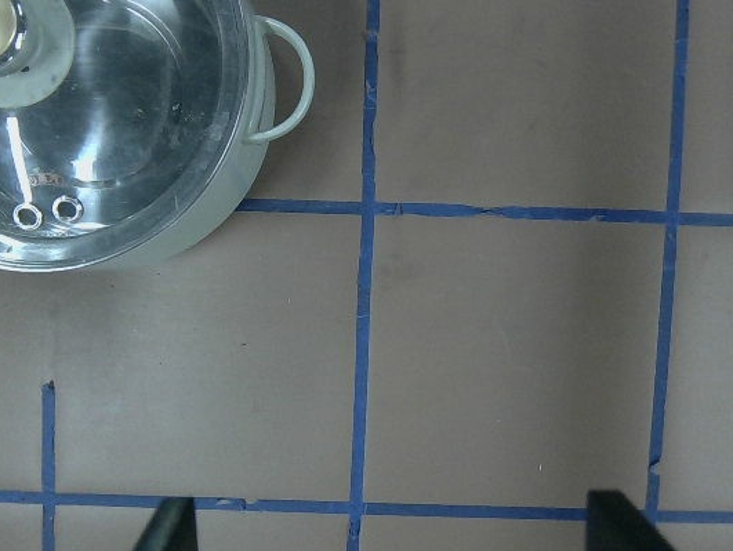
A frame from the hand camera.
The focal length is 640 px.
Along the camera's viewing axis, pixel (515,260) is 50.1 centimetres out.
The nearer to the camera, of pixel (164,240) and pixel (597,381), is pixel (164,240).
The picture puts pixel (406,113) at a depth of 49.1 centimetres.
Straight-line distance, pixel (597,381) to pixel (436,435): 13.2 centimetres.
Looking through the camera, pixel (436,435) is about 50.6 centimetres away.
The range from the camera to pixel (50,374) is 48.8 centimetres.
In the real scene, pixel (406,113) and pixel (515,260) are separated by 14.0 centimetres, point to point.
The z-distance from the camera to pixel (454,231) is 49.8 centimetres.
